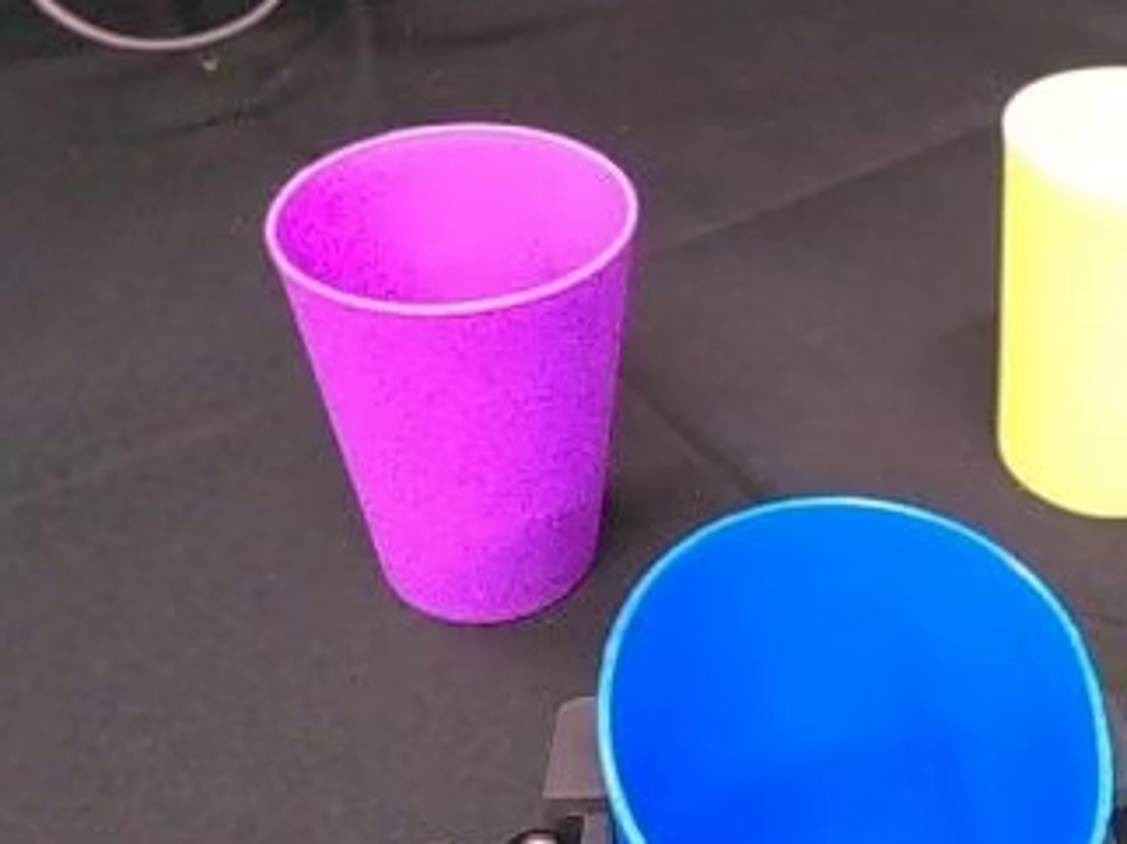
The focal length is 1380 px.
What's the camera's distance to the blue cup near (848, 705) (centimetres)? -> 18.5 centimetres from the camera.
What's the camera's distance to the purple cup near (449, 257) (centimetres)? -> 27.7 centimetres from the camera.
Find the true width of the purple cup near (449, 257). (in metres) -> About 0.054 metres across.
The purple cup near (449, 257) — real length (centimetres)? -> I make the purple cup near (449, 257) about 9.4 centimetres.
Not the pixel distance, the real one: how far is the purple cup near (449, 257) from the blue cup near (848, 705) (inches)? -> I get 5.3 inches.
